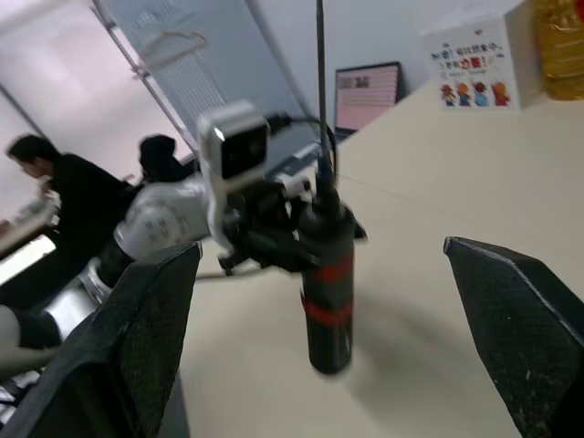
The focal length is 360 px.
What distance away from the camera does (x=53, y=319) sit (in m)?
0.39

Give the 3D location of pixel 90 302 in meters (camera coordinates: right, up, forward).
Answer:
(-0.226, -0.097, 0.407)

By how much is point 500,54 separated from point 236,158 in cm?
48.3

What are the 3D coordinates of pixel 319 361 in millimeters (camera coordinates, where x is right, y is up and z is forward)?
(25, -114, 282)

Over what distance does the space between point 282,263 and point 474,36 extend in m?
0.53

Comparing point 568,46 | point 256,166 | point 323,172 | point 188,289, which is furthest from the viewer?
point 568,46

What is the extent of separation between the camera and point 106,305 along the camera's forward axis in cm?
6.5

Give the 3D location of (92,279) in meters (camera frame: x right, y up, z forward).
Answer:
(-0.205, -0.065, 0.373)

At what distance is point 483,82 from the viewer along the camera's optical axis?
0.57 metres

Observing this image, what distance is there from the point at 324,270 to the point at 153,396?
16.4 centimetres

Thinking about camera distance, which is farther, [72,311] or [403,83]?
[403,83]

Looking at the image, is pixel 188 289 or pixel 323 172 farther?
pixel 323 172

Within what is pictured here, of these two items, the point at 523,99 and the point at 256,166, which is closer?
the point at 256,166

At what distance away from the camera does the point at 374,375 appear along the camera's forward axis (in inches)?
12.46

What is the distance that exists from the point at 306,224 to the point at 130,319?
16.2cm

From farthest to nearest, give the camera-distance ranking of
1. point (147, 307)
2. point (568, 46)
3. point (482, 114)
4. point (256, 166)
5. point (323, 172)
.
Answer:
point (482, 114)
point (568, 46)
point (256, 166)
point (323, 172)
point (147, 307)

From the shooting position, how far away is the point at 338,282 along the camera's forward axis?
234mm

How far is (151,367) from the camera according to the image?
68 mm

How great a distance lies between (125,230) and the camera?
1.130ft

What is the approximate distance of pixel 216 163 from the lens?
0.26 metres

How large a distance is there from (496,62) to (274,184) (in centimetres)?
46.4

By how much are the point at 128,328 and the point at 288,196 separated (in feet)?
0.76

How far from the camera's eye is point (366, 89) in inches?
41.12
